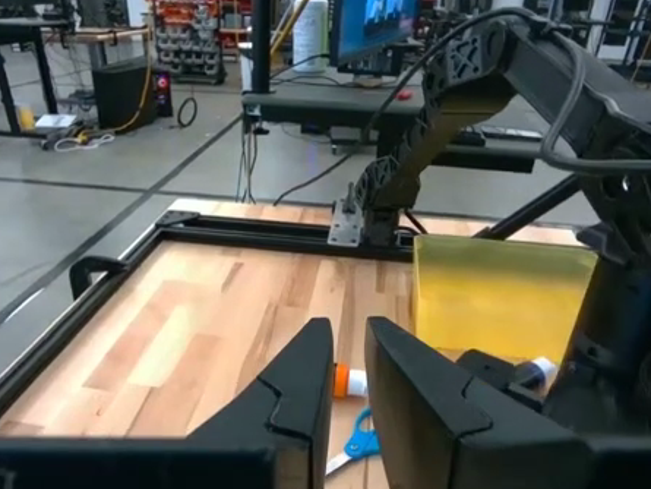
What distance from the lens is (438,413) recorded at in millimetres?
64

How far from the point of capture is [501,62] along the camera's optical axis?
0.380 metres

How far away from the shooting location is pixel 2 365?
1.705 m

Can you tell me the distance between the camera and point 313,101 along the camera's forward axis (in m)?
1.174

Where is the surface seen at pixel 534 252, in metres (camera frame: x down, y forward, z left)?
(0.012, 0.707, -0.306)

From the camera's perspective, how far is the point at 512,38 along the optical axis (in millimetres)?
368

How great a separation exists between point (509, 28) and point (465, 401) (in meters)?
0.376

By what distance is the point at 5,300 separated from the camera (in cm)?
206.2

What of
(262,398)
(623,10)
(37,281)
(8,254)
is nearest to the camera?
(262,398)

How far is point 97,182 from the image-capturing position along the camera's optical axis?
130.34 inches

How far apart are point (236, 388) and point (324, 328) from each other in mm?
437

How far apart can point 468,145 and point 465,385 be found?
114.9 centimetres

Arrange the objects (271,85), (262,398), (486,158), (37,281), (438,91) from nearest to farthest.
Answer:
(262,398) < (438,91) < (486,158) < (271,85) < (37,281)

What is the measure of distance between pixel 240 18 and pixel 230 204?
5.622m

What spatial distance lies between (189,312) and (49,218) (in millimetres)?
2629

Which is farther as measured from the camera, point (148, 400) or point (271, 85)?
point (271, 85)

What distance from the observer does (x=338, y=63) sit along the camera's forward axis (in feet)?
3.398

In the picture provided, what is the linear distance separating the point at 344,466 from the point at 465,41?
15.27 inches

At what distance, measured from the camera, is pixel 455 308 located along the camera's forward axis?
0.646 m

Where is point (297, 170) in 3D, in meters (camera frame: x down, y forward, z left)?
(-0.546, 3.522, 0.211)

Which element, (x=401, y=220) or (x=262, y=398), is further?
(x=401, y=220)

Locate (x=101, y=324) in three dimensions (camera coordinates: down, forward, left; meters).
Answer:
(0.101, 0.586, 0.284)

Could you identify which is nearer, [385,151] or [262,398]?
[262,398]
